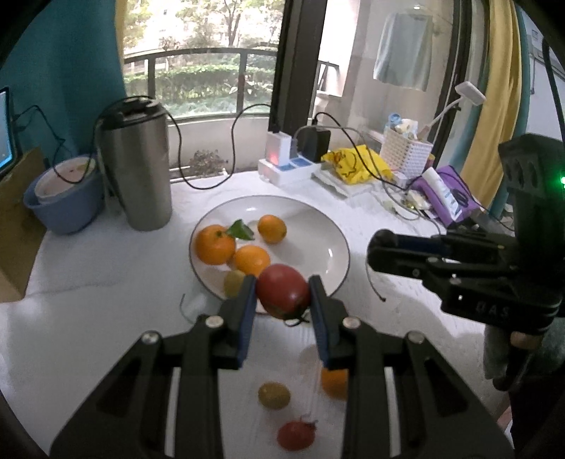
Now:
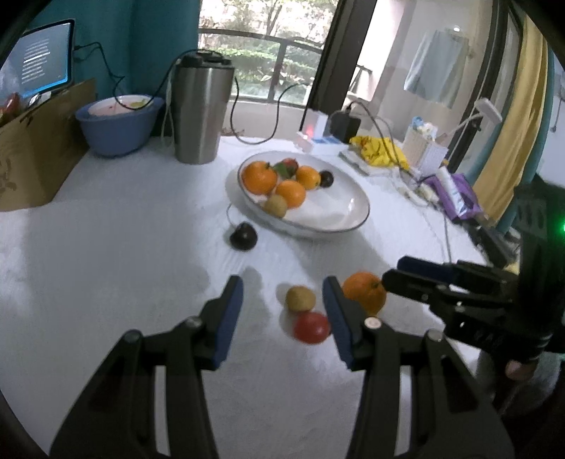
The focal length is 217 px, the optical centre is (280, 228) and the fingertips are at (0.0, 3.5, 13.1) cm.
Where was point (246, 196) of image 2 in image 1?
[201, 273]
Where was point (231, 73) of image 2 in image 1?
[162, 119]
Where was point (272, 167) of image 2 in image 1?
[227, 231]
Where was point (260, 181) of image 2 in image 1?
[215, 253]
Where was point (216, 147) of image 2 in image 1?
[169, 204]
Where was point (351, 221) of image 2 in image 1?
[329, 277]
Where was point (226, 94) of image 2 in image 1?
[163, 145]
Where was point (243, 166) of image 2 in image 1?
[196, 231]
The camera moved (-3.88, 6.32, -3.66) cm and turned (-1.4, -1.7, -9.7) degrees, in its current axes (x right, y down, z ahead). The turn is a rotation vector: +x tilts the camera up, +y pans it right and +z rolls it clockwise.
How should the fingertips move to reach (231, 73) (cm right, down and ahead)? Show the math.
In image 1: (162, 119)
Lens distortion: too large to triangulate
Estimated depth ≈ 23.0 cm
Right of the camera ≈ -6.5 cm
Down from the camera ≈ -20.7 cm
Offset = (right, down, depth) − fingertips = (-6.5, -20.7, 23.0) − (0.0, 3.5, 13.1) = (-6.5, -24.2, 9.9) cm
If I closed now, would that point be between the fingertips? no
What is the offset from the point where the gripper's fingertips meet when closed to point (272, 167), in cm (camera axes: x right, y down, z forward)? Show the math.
In image 1: (227, 231)
Lens distortion: small
Corrected for the turn = (227, 231) rotated by (1.4, 1.7, 9.7) degrees = (234, 217)
Shift in y = 217 − 167 = 50 px
Pixels from centre = 217 − 228 = -11 px
Depth = (focal length × move down − pixels from centre × move ahead) ÷ shift = (217 × 6.32 − (-11) × (-3.66)) ÷ 50 = (1371.44 − 40.26) ÷ 50 = 1331.18 ÷ 50 = 26.6 cm
Right of the camera = (x − centre x) × depth ÷ focal length = (272 − 280) × 26.6 ÷ 217 = -1.0 cm
Down from the camera = (y − centre y) × depth ÷ focal length = (167 − 228) × 26.6 ÷ 217 = -7.5 cm
Offset = (right, down, depth) − fingertips = (-1.0, -7.5, 26.6) − (0.0, 3.5, 13.1) = (-1.0, -11.0, 13.5) cm
If I closed now, would that point be between the fingertips? no
